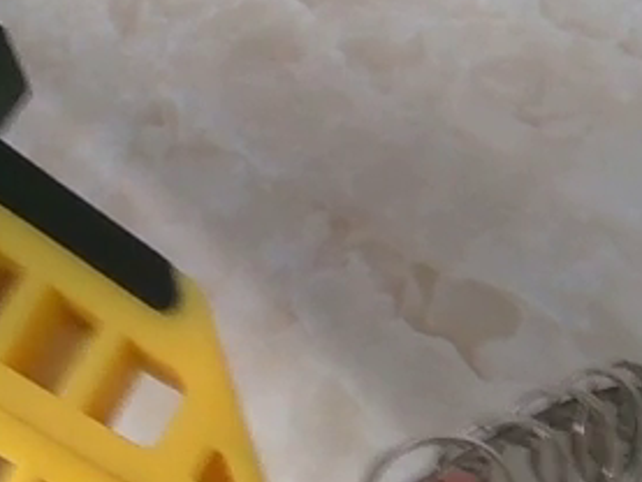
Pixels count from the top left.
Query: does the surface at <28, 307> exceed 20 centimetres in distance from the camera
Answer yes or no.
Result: No
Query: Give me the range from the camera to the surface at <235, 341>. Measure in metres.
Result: 0.305
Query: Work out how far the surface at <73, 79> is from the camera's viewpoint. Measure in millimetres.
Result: 385
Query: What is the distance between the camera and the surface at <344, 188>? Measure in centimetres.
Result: 32.6
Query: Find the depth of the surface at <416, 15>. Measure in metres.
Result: 0.360
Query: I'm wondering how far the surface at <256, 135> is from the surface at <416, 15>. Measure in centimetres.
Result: 7.9
